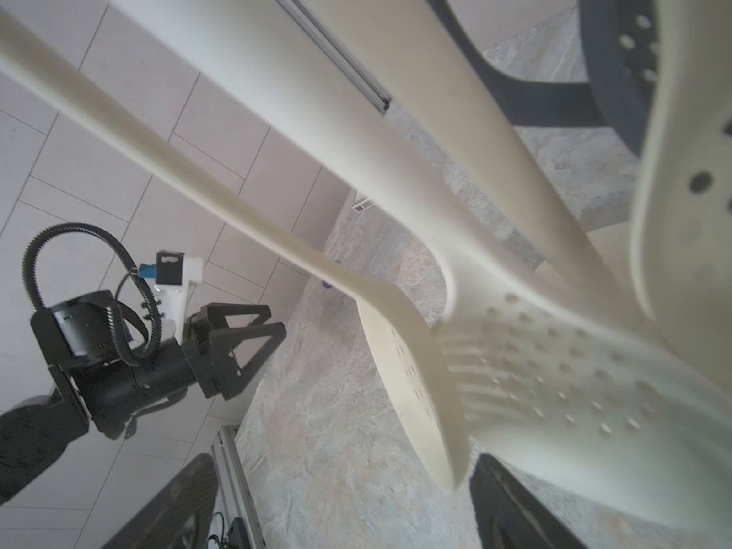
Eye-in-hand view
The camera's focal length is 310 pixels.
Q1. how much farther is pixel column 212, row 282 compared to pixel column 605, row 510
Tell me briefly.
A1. Just about 397 millimetres.

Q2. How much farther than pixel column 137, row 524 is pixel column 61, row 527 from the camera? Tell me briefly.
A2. 432 millimetres farther.

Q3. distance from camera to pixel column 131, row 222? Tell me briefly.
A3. 496 millimetres, roughly.

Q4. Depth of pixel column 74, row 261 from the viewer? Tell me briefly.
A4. Roughly 462 millimetres.

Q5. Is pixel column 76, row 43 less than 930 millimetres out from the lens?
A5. Yep

